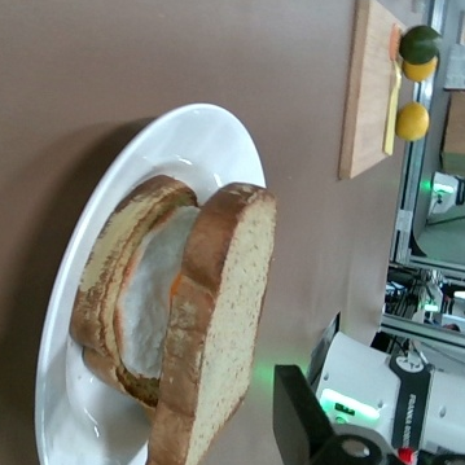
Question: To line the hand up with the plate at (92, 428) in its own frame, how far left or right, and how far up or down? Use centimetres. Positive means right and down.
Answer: [-2.4, 6.5]

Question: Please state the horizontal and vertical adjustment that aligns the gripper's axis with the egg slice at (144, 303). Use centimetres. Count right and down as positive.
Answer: [0.2, 0.0]

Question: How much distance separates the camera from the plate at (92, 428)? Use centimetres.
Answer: 24.8

